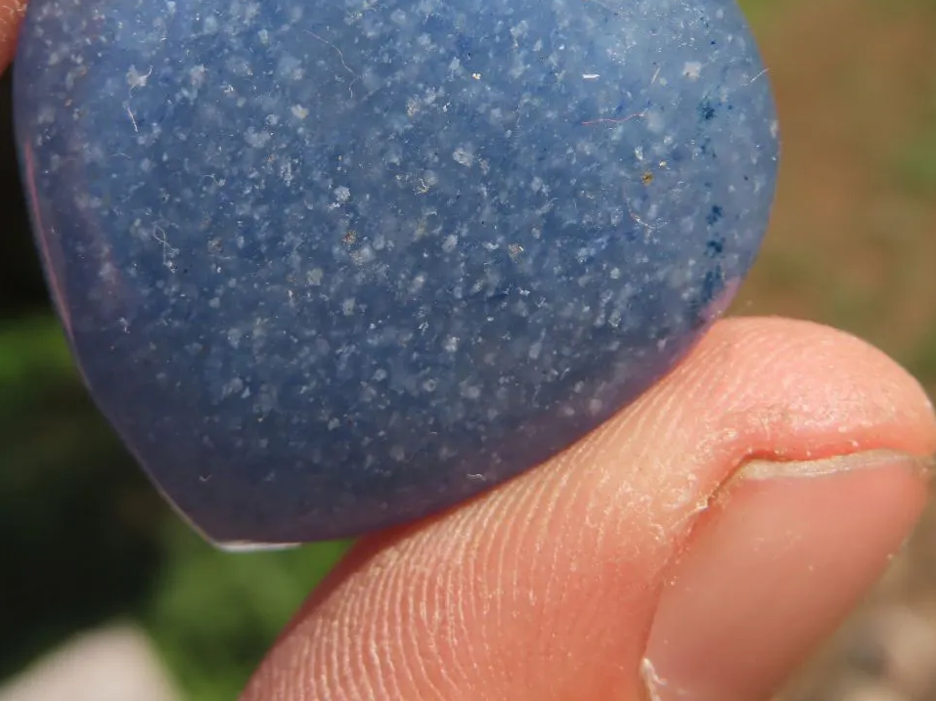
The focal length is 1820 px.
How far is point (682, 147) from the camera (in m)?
0.07
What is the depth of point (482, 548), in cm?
7.6
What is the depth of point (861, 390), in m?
0.07
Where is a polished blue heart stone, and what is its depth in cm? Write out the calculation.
Location: (372, 167)
Endpoints: (20, 98), (757, 237)
Apparent size = sqrt((757 - 20)^2 + (237 - 98)^2) = 750 px
Physical size: about 3.1 cm
Distance = focal length * physical size / apparent size = 1820 * 3.1 / 750 = 7.5 cm
